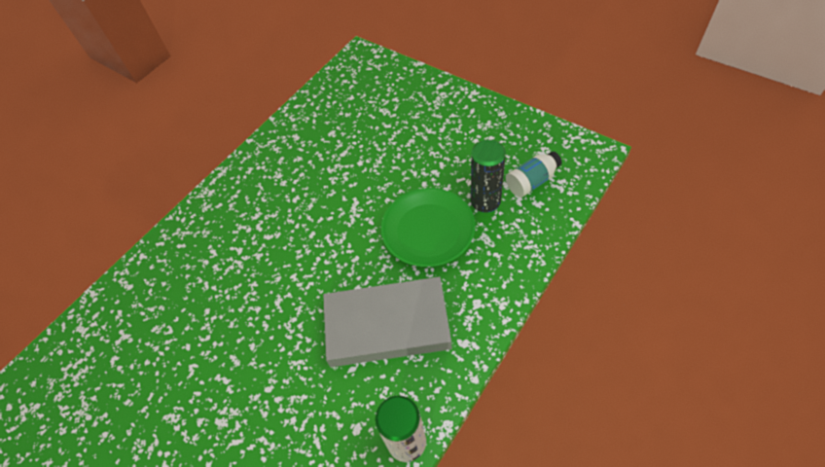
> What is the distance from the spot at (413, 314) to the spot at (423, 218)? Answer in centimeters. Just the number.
19.3
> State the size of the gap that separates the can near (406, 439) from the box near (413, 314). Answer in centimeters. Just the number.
9.5
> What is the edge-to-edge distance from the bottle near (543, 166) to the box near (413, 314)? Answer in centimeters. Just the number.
21.4
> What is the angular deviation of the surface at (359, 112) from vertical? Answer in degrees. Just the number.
90
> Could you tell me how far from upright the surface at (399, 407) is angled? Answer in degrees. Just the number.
90
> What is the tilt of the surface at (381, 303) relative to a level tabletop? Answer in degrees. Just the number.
0
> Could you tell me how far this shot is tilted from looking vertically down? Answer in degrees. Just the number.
33
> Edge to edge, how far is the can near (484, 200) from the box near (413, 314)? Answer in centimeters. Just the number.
15.4
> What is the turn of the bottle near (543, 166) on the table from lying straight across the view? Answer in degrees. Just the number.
36
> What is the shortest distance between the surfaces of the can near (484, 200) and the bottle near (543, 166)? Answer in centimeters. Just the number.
2.2
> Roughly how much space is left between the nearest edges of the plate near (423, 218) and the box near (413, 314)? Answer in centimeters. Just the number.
2.7
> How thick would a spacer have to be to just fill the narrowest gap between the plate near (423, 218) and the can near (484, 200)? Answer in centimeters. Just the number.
1.0
